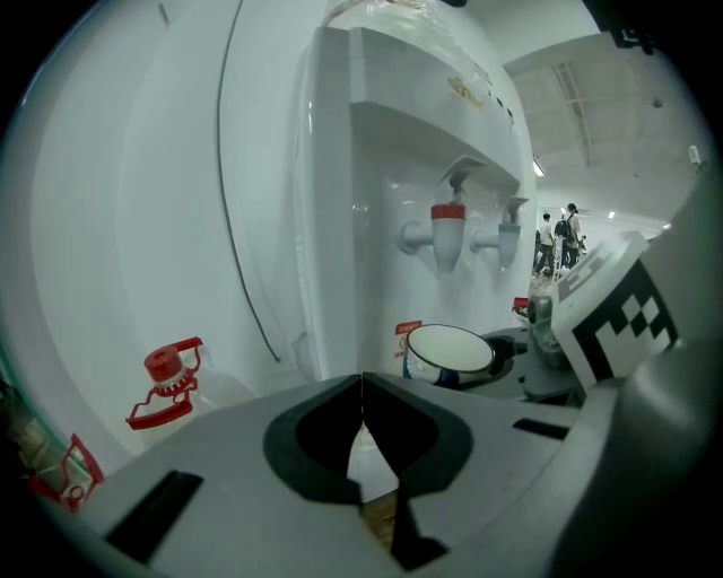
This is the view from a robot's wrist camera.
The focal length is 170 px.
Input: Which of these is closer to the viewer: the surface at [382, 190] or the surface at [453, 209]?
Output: the surface at [453, 209]
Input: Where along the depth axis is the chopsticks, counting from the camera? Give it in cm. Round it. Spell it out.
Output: can't see any chopsticks
